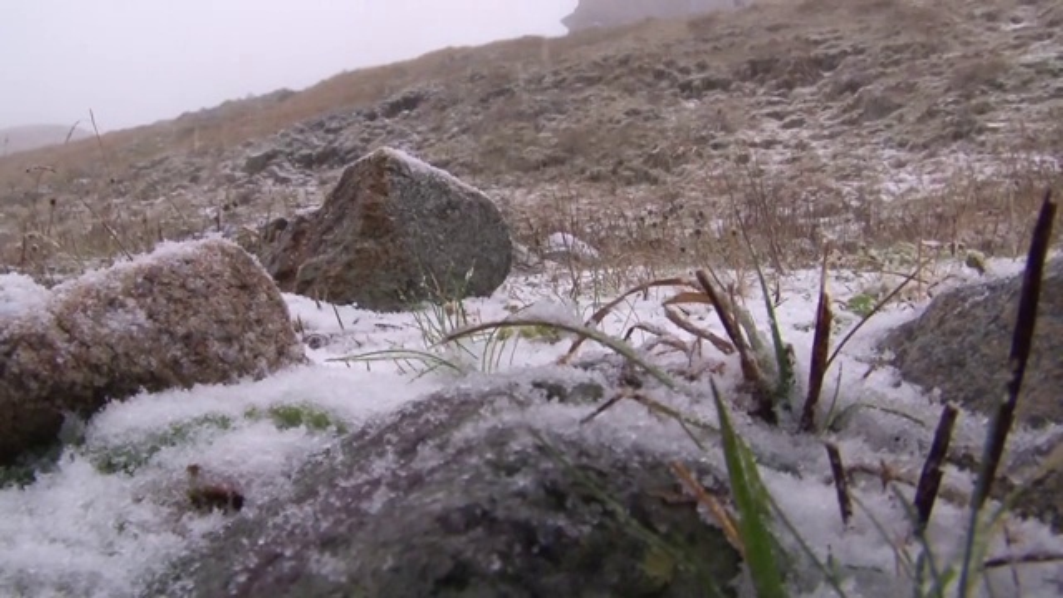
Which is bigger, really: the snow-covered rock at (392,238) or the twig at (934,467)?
snow-covered rock
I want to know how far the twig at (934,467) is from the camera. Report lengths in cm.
51.0
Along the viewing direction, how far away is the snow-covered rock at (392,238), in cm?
184.0
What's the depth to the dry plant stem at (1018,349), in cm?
47.5
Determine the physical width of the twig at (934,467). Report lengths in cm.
0.6
